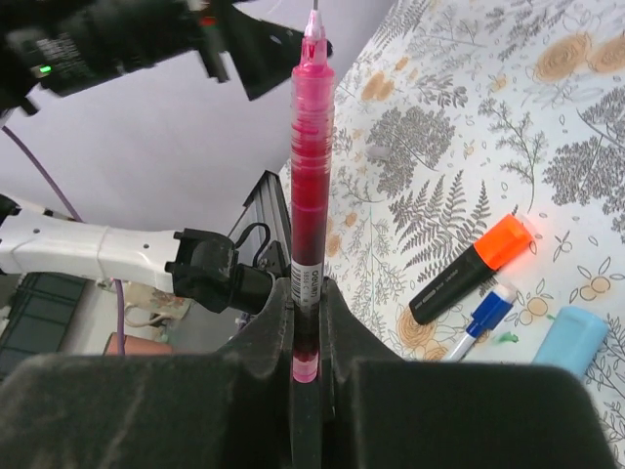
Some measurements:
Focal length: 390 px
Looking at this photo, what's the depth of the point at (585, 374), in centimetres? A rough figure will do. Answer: Approx. 20 cm.
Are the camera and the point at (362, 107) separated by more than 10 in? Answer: Yes.
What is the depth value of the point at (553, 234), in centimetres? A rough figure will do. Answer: Approx. 25 cm.
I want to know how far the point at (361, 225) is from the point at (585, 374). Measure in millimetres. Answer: Approx. 261 mm.
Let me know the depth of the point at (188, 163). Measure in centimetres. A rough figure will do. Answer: Approx. 73 cm.
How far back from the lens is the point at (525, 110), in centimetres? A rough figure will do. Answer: Approx. 30 cm.
